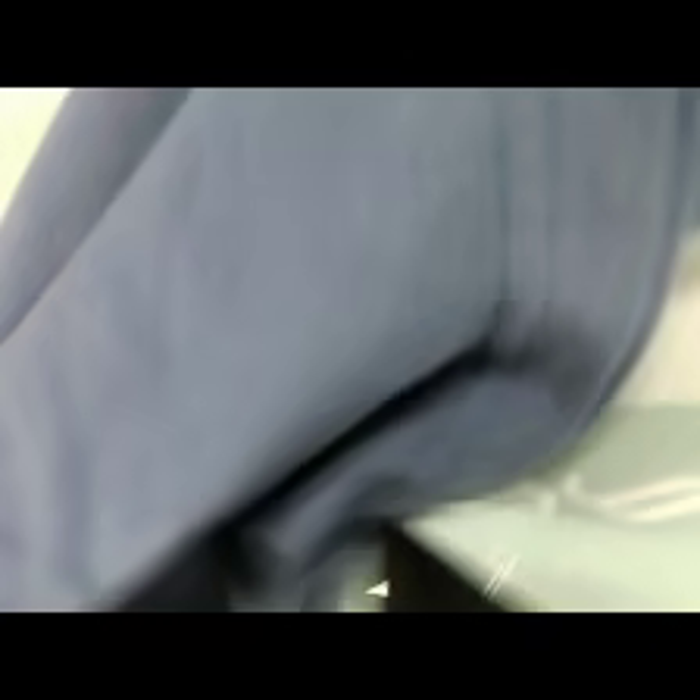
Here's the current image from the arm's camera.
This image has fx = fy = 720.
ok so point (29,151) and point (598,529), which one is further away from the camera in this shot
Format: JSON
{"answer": "point (29,151)"}
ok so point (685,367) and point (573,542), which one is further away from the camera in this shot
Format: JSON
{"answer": "point (573,542)"}
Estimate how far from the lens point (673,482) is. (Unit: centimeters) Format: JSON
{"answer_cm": 12.4}
